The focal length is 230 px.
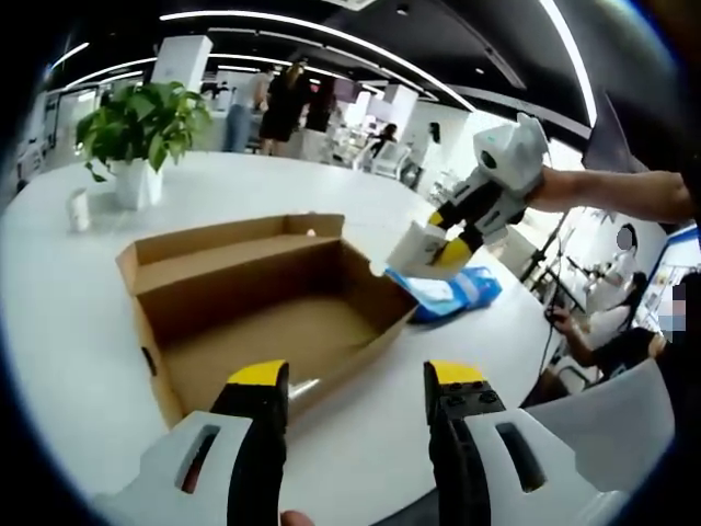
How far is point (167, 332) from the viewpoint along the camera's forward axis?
0.609 ft

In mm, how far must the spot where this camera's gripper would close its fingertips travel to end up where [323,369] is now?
157

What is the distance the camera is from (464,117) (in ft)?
14.883

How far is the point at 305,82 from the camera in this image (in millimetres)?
2034

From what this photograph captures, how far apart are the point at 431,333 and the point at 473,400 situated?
1.043ft

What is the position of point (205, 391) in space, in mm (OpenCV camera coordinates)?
(-160, 136, 175)

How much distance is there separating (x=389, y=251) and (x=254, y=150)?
299.4 cm

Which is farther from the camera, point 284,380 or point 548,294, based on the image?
point 548,294

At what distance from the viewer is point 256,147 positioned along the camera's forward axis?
2.614 metres

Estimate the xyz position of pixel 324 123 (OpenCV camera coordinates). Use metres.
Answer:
(-0.417, -1.708, 2.476)

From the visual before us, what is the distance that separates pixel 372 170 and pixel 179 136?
282.7cm

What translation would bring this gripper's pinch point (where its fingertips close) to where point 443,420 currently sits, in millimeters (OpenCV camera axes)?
(33, 7, -58)

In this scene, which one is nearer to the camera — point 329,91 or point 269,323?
point 269,323

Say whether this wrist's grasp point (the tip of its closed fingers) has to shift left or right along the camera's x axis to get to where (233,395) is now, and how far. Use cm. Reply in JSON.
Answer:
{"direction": "left", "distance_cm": 4.6}

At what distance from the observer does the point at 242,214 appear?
1.560 ft

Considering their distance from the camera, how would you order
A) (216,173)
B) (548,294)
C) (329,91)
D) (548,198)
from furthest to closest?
(329,91) > (548,294) > (216,173) > (548,198)

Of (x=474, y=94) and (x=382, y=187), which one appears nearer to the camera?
(x=382, y=187)

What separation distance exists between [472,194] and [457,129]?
5.944 m

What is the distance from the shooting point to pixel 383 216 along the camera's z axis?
0.736 m

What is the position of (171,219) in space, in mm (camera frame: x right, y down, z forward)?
(-399, -90, 370)

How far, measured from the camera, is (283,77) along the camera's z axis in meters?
1.889

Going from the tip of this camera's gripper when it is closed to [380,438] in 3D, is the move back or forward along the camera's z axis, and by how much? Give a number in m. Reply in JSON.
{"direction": "forward", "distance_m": 0.080}

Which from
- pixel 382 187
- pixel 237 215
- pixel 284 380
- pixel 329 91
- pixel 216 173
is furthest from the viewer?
pixel 329 91

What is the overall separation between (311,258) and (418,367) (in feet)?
0.724

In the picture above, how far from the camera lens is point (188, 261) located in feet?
0.850

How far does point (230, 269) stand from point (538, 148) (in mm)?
345

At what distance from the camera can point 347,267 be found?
0.344 m
